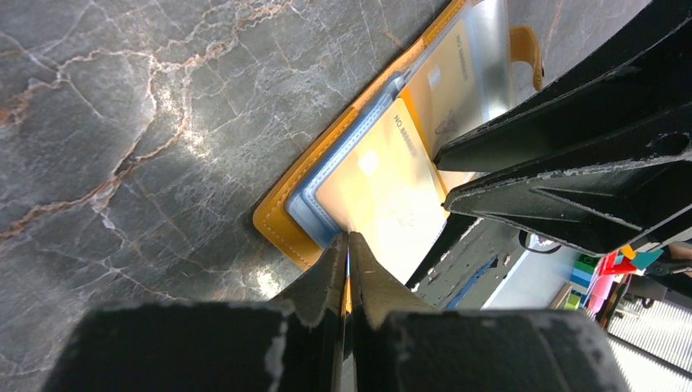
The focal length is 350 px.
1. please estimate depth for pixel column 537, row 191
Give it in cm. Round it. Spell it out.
fifteen centimetres
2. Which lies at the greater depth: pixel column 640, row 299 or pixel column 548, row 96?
pixel column 640, row 299
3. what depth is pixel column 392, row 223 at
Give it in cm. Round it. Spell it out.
seventeen centimetres
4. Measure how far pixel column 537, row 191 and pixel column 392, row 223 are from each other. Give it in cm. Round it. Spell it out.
six centimetres
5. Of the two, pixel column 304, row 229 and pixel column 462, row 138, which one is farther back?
pixel column 462, row 138
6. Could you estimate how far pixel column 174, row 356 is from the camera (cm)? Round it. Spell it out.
three centimetres
